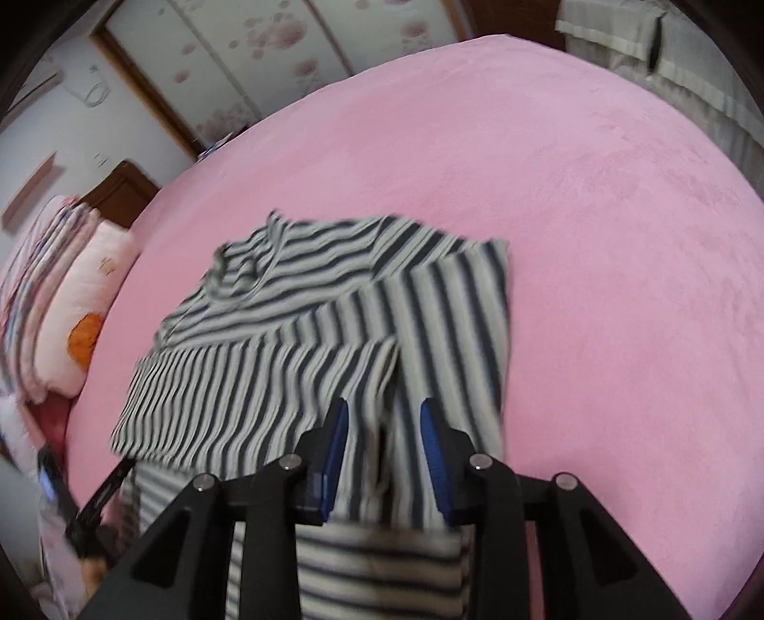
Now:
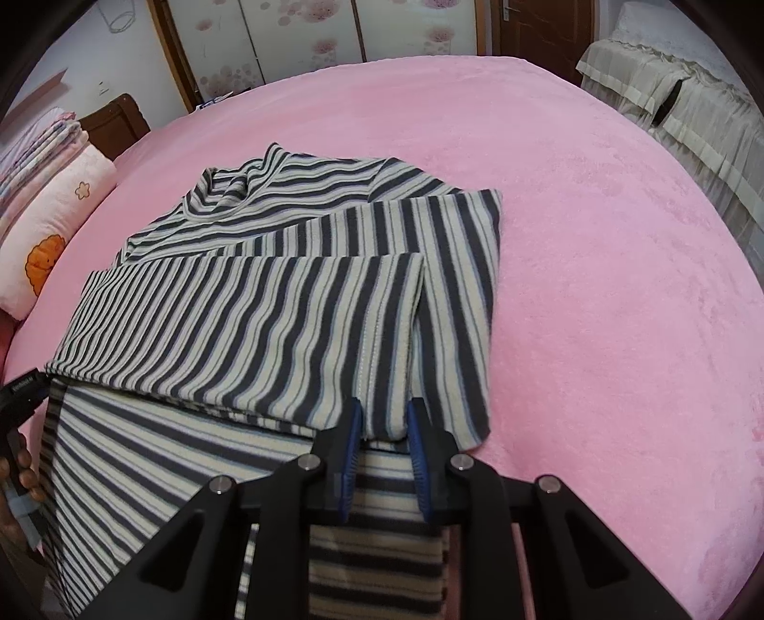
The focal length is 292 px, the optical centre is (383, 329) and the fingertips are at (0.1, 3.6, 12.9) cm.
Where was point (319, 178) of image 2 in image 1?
[321, 250]
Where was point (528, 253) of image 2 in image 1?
[541, 310]
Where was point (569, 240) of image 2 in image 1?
[585, 281]
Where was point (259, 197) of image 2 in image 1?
[269, 280]
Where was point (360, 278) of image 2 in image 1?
[363, 366]
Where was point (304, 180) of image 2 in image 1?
[307, 255]
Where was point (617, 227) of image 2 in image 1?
[636, 245]
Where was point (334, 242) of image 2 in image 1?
[345, 331]
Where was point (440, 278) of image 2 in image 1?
[448, 363]
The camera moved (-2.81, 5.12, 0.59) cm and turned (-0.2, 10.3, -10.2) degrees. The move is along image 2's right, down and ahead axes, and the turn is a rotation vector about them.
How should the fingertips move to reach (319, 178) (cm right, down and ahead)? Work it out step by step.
Same point in image 1: (321, 250)
Lens distortion: too large to triangulate
Depth by eye ~ 22.8 cm
Right of the camera ~ -5.6 cm
Down from the camera ~ -13.3 cm
From the fingertips = (right, down, depth) - fingertips = (-5.6, -13.3, 22.8) - (0.1, 3.6, 12.9) = (-5.7, -16.9, 9.9) cm
Would closing now pinch that exact spot? no
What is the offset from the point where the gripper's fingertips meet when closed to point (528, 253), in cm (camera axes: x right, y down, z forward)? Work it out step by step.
Same point in image 1: (541, 310)
Lens distortion: too large to triangulate
Depth by eye ~ 16.6 cm
Right of the camera ~ 9.3 cm
Down from the camera ~ -4.9 cm
From the fingertips = (right, down, depth) - fingertips = (9.3, -4.9, 16.6) - (0.1, 3.6, 12.9) = (9.2, -8.5, 3.7) cm
Would closing now pinch that exact spot? no
